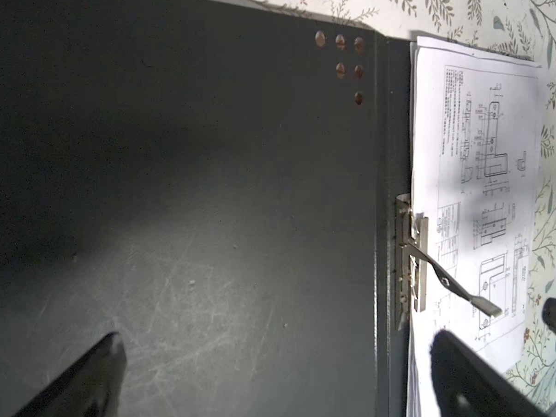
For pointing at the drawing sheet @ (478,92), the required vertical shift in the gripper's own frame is up.
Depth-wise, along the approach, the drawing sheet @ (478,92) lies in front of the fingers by 8.0 in.
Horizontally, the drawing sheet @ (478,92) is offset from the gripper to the right.
